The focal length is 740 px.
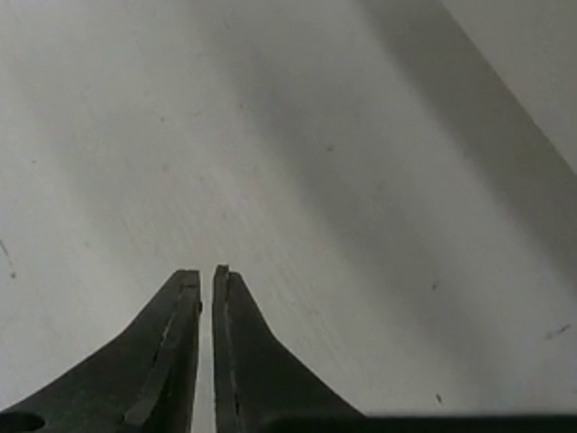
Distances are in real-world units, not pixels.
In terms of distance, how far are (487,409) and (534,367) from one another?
0.032 m

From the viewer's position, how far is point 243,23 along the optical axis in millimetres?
365

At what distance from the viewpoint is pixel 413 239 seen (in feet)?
1.187

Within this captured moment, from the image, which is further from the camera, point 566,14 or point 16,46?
point 16,46

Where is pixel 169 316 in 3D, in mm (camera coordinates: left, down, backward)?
(19, 16, -117)

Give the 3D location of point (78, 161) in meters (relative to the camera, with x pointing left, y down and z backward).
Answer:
(0.097, -0.025, -0.336)

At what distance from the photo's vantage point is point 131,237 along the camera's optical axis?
0.334 meters

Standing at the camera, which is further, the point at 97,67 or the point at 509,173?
the point at 509,173

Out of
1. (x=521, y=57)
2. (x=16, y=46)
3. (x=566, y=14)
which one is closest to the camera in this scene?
(x=566, y=14)

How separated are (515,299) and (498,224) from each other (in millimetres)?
38

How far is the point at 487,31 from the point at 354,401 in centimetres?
18.9

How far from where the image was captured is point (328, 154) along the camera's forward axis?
1.185ft

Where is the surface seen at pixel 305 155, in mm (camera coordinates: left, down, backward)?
(-8, -29, -359)

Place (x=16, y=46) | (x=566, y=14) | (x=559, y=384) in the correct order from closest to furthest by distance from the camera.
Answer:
(x=566, y=14) → (x=16, y=46) → (x=559, y=384)

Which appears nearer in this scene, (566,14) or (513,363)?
(566,14)

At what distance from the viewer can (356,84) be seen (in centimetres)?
37.1

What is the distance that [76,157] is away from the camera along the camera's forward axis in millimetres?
336

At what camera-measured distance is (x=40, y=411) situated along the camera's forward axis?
0.259 feet

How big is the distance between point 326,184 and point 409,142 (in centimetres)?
4.8

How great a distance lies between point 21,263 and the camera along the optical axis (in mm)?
322

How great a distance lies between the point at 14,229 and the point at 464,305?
213 millimetres

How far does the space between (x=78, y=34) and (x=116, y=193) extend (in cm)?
8.0

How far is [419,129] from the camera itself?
0.373 meters
